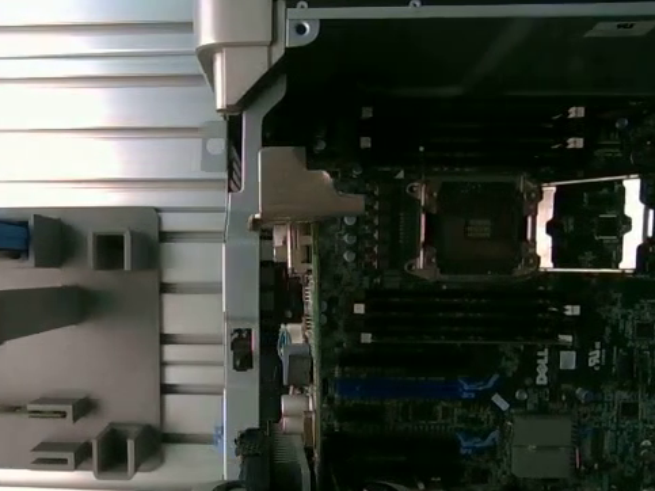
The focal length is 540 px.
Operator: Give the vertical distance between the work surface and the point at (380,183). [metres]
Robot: approximately 0.016m
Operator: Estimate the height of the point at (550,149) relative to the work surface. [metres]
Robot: approximately 0.017m
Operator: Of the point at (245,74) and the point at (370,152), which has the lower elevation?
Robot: the point at (370,152)
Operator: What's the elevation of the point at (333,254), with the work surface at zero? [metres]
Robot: approximately 0.016m
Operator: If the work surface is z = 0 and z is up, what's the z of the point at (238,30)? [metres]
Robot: approximately 0.165m
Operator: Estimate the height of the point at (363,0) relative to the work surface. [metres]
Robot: approximately 0.164m
